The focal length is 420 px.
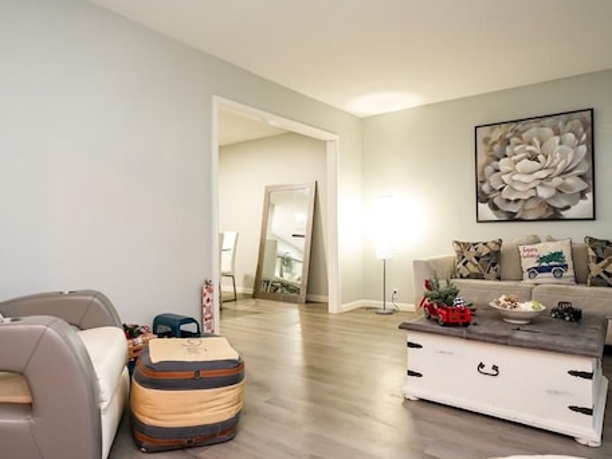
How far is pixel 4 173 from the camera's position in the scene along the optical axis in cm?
222

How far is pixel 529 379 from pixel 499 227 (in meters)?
2.89

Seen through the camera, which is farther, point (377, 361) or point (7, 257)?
point (377, 361)

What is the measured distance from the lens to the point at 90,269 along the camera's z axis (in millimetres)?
2614

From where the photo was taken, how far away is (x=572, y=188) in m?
4.31

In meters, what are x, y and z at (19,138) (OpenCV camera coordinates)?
(-1.65, -0.52, 2.29)

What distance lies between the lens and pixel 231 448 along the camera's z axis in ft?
5.99

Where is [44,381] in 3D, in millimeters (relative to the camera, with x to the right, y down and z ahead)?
(-850, 496, 1292)

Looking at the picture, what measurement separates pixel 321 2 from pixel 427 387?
2.48 meters

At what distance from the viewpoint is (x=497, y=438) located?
2012 millimetres

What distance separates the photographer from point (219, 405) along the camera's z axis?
1.83 meters

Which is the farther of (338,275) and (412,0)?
(338,275)

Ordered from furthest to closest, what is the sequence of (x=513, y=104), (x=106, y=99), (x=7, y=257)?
(x=513, y=104), (x=106, y=99), (x=7, y=257)

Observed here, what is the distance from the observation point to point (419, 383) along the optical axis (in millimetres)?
2426

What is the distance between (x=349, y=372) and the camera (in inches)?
115

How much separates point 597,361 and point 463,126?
3.38 m

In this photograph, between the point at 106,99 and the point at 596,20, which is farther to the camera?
the point at 596,20

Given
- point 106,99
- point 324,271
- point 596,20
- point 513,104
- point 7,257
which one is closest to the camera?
point 7,257

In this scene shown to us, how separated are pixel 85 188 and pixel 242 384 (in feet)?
5.36

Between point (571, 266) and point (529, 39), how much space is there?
1979 millimetres

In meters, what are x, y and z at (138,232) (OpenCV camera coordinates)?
(-1.20, 0.02, 2.91)

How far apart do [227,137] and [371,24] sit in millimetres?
3595

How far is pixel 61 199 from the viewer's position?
2464mm
